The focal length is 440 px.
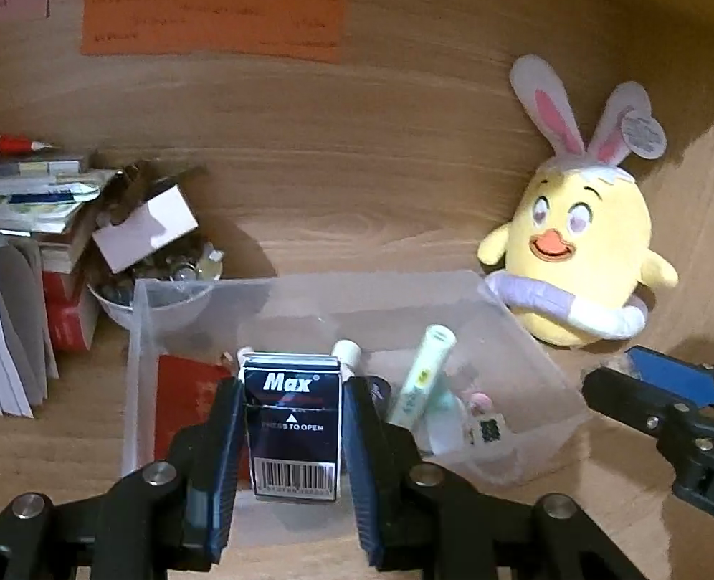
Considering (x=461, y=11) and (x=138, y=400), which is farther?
(x=461, y=11)

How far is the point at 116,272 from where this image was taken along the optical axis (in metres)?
0.279

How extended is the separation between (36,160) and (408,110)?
0.314 m

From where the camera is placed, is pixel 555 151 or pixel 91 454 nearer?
pixel 91 454

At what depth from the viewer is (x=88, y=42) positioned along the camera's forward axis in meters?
0.250

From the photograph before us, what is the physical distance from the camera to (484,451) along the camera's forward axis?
0.206 metres

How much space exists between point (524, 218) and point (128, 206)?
0.350m

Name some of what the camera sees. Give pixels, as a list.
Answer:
- clear plastic bin [532, 348]

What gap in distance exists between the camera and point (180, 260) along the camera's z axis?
31.8cm

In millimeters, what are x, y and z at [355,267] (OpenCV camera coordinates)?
(-1, -22, 445)

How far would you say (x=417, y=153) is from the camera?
1.302ft

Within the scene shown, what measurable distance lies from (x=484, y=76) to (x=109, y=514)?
16.79 inches

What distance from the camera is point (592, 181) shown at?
0.350 m

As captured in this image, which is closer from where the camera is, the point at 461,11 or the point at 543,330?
the point at 461,11

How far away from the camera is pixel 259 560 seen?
20.3 centimetres

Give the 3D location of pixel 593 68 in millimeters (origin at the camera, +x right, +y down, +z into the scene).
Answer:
(273, -239, 393)

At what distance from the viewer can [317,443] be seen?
0.114m

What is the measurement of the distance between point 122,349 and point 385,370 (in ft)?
0.692
